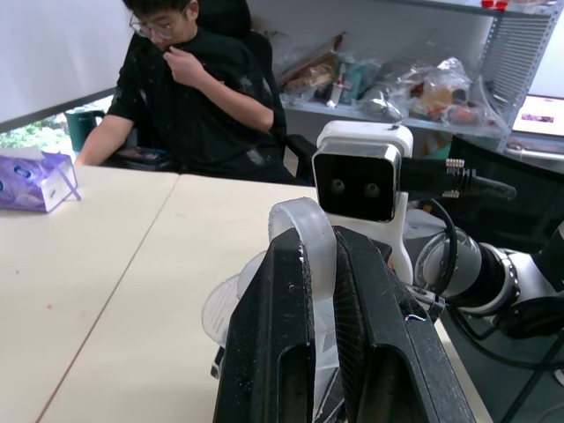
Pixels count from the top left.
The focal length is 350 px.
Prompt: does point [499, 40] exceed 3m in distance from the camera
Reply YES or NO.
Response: NO

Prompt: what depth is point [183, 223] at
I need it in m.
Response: 0.502m

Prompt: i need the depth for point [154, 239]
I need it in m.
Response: 0.460m

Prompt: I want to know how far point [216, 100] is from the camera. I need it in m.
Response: 0.945m

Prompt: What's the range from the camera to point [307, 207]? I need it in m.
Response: 0.096m

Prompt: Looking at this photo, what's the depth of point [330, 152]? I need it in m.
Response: 0.167m

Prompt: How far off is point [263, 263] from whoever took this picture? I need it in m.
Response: 0.080m

